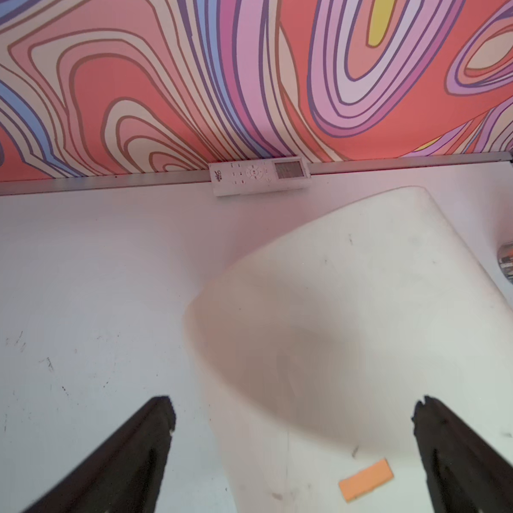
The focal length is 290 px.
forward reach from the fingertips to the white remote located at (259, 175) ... 38 centimeters
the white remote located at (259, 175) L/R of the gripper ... left
